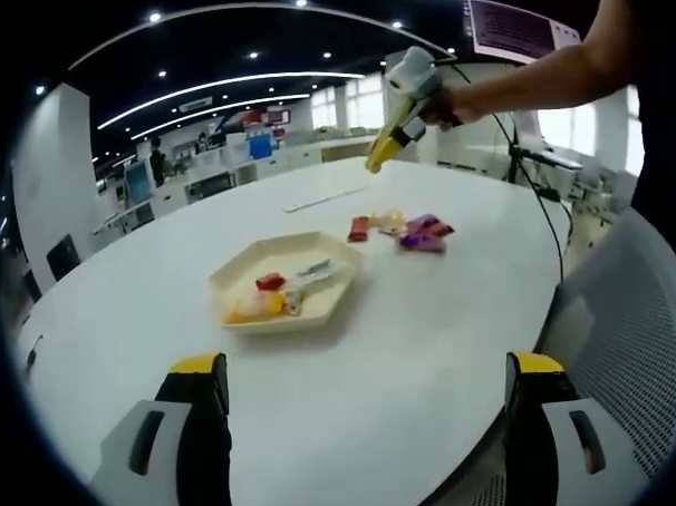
How far is point (357, 412) from where the picture was taken?
[A] 4 inches
[B] 2 inches
[C] 6 inches
Answer: [C]
How far is point (228, 366) from where the picture was taken?
[A] 8 inches
[B] 15 inches
[C] 26 inches
Answer: [A]
How far is point (318, 123) from where the picture was taken?
[A] 1205 inches
[B] 400 inches
[C] 695 inches
[D] 231 inches
Answer: [D]
How far is point (360, 124) from where the picture was taken?
[A] 373 inches
[B] 217 inches
[C] 126 inches
Answer: [B]
